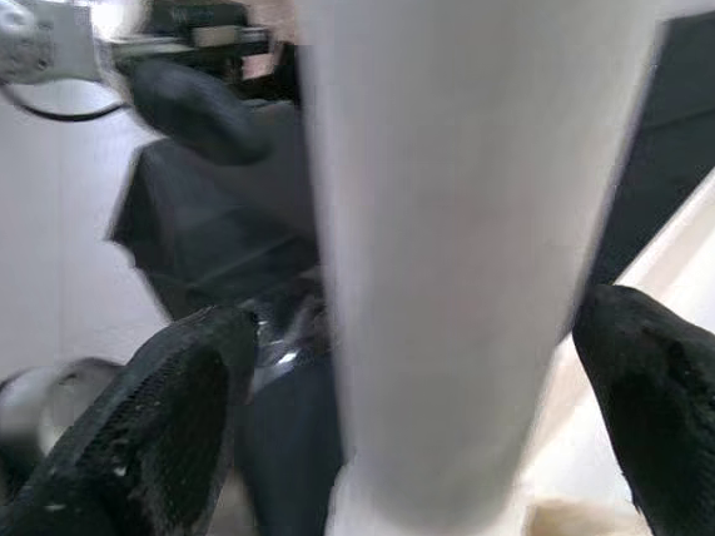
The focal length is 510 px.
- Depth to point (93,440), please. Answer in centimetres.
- 6.2 cm
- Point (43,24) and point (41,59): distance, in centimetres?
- 1.6 cm
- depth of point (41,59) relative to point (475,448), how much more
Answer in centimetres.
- 14.9 cm
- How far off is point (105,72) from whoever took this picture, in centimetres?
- 23.3 cm
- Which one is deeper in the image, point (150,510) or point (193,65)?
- point (193,65)
